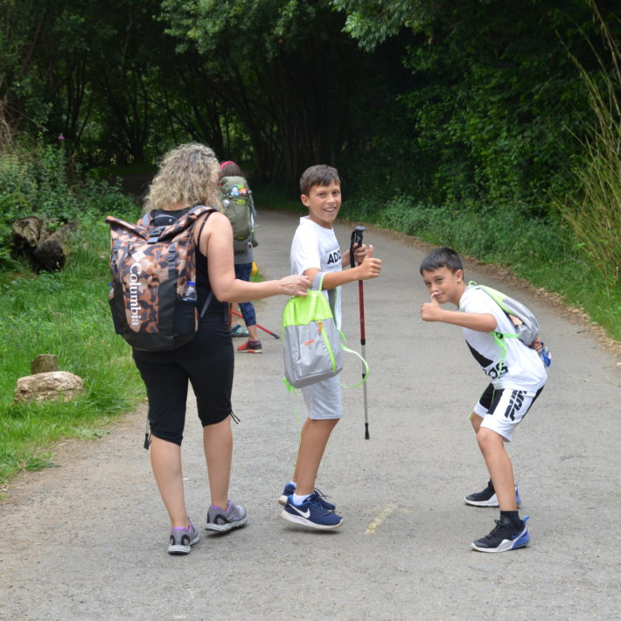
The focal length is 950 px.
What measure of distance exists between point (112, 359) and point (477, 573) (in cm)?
466

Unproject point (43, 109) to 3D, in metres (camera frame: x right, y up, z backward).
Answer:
(-6.76, 5.08, -23.97)

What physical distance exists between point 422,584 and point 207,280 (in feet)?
5.37

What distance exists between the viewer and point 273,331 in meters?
10.2

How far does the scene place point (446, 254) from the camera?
4.54 metres

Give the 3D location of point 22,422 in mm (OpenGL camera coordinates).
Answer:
(-1963, -766, -6449)

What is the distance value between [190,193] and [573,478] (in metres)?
2.78

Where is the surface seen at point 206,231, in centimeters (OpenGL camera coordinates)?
(-46, 35, -418)

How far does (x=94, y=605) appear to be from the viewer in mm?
3850

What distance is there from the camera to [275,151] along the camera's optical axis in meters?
34.9

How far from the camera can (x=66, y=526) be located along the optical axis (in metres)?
4.81

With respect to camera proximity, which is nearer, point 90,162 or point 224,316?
point 224,316

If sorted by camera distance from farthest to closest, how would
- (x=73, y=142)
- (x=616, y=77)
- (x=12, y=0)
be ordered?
(x=73, y=142), (x=12, y=0), (x=616, y=77)

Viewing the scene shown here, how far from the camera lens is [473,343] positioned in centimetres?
463

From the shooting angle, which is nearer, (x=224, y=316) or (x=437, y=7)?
(x=224, y=316)

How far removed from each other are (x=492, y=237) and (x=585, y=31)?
154 inches

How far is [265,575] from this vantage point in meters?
4.14

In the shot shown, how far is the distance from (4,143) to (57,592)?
537 inches

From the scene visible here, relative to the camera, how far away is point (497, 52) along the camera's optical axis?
15.9 meters

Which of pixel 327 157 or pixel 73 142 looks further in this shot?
pixel 73 142

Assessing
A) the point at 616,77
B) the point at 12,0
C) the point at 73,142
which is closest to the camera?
the point at 616,77

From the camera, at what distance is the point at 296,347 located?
14.6 ft

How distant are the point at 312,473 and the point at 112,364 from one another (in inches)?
141
